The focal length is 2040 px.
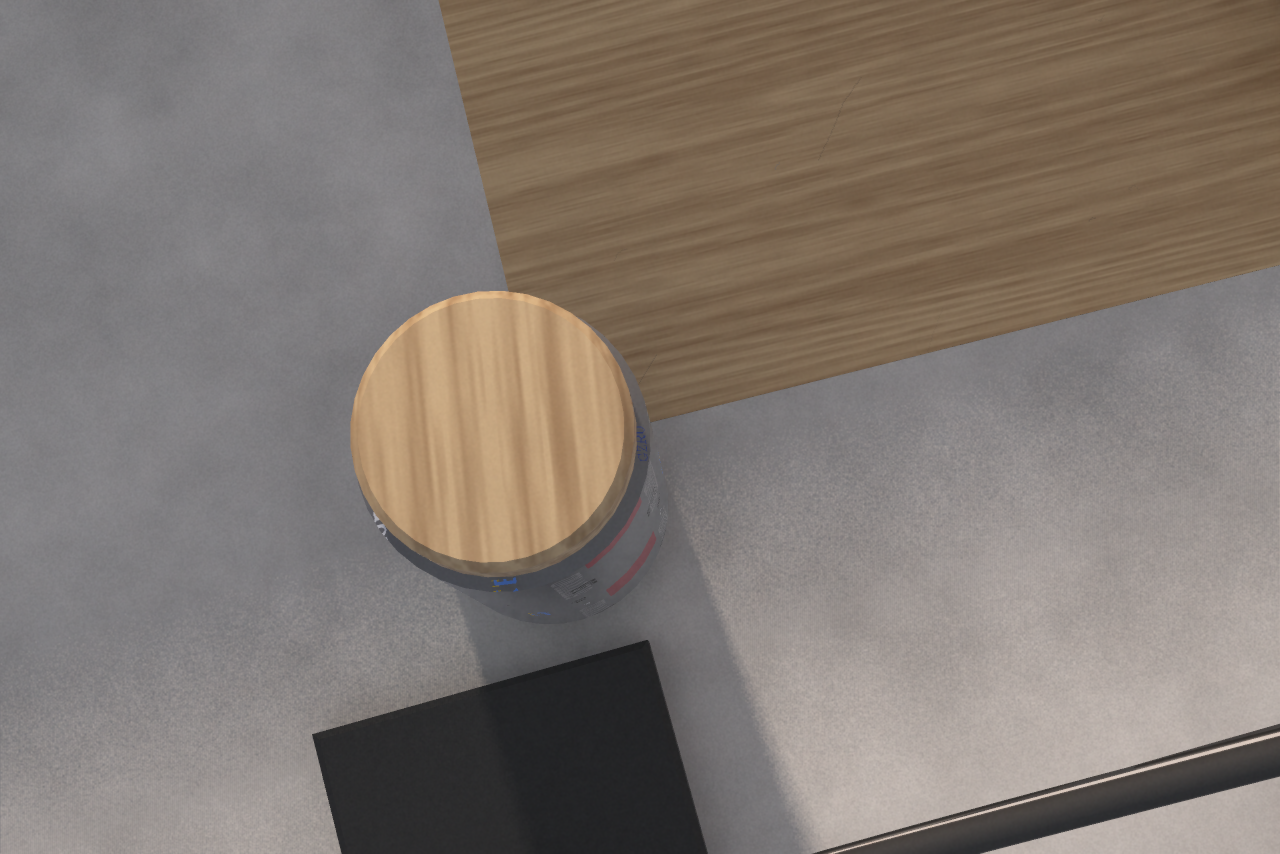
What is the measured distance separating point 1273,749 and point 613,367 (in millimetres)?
159

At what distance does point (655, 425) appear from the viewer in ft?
1.87

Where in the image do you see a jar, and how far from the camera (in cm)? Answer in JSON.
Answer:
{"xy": [511, 456], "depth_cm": 42.5}

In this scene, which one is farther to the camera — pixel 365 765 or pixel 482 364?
pixel 365 765

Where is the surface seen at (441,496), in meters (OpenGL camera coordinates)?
(-0.041, -0.014, -0.425)

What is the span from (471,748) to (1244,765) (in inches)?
10.14

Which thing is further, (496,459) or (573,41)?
(573,41)

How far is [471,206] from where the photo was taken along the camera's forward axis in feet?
1.91

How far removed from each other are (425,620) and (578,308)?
9.7 centimetres

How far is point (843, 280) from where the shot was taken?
57.5cm

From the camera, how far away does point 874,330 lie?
0.57m

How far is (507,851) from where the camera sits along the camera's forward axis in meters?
0.54

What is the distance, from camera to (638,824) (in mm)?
540

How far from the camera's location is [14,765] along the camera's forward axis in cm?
56.5

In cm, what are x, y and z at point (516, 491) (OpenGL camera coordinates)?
(-2.6, -1.3, -42.4)

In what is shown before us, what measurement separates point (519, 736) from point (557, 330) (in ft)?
0.51

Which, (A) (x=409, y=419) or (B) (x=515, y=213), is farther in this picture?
(B) (x=515, y=213)

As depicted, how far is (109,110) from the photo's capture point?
23.35 inches
